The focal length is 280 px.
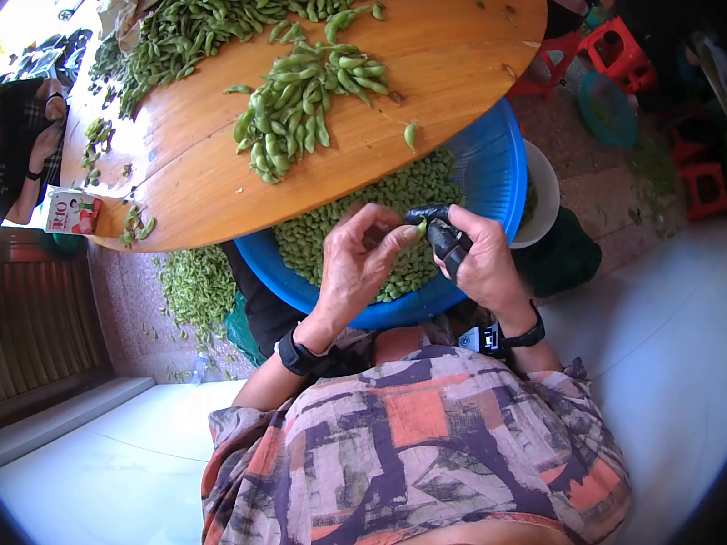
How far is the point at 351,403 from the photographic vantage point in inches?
9.54

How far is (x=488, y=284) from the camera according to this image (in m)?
0.23

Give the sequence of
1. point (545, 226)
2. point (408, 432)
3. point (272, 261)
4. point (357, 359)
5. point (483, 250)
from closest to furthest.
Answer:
point (408, 432) < point (483, 250) < point (357, 359) < point (272, 261) < point (545, 226)

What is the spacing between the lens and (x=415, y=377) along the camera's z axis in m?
0.26

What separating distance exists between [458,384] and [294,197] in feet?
0.80

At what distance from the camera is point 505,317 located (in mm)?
247

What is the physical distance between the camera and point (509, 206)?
0.968ft

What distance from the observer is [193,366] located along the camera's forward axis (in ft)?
3.36

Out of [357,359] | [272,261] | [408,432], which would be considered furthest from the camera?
[272,261]

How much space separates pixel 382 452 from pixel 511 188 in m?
0.32

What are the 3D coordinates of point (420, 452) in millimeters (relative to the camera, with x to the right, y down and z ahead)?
(49, 150, 193)

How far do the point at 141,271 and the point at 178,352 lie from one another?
0.43 m

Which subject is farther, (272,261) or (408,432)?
(272,261)

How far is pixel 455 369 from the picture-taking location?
25.2 centimetres

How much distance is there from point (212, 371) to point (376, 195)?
1084mm

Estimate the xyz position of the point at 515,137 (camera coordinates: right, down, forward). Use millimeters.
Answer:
(183, -157, 265)

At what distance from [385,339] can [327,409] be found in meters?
0.12

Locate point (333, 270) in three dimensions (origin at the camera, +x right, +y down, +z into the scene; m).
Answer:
(-0.028, -0.002, 0.263)

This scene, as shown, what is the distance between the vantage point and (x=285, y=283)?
37.6 centimetres

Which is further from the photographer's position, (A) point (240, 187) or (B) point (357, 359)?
(B) point (357, 359)

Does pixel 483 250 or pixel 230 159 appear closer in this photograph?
pixel 483 250

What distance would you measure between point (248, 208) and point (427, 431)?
0.28m

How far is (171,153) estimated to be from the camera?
270 millimetres
